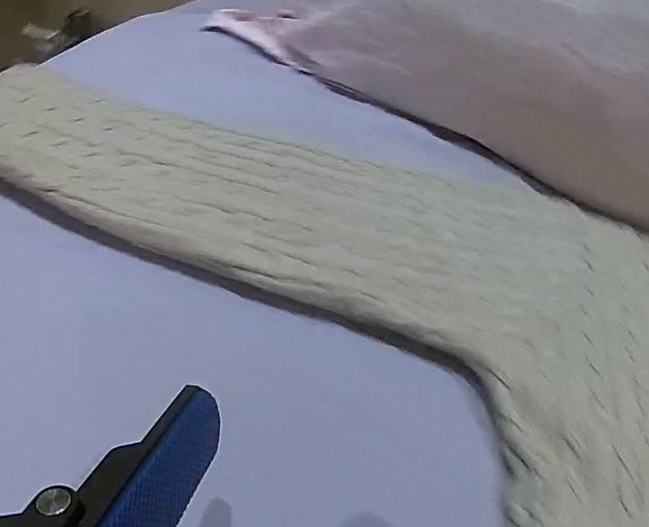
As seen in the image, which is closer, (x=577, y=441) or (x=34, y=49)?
(x=577, y=441)

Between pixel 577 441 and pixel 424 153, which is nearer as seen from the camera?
pixel 577 441

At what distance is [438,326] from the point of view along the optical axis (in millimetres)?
206

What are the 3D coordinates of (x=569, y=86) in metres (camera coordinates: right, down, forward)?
(0.145, -0.109, 0.281)

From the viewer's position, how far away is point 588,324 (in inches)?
9.35

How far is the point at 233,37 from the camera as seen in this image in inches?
14.90

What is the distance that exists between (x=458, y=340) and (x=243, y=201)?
0.112m

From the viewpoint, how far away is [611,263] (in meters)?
0.282

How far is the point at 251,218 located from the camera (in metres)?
0.229

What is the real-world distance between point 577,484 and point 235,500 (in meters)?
0.121

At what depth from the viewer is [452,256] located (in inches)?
9.83

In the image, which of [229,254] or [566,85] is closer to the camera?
[229,254]

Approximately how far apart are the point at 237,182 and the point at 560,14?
0.209 m

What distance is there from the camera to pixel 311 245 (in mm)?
226

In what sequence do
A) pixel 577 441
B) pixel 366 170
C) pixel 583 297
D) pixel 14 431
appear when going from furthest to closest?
pixel 366 170, pixel 583 297, pixel 577 441, pixel 14 431

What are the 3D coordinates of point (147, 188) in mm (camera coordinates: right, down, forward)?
(-80, -32, 223)

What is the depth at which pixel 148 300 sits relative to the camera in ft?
0.629

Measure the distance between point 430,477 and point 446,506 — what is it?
12 millimetres

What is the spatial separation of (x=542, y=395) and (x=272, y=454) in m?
0.110

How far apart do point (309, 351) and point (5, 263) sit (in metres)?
0.128

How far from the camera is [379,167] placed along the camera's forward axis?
292 mm

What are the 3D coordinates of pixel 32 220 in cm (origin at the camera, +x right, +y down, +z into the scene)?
(-12.8, -1.7, 20.2)

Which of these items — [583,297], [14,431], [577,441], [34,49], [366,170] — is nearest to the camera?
[14,431]
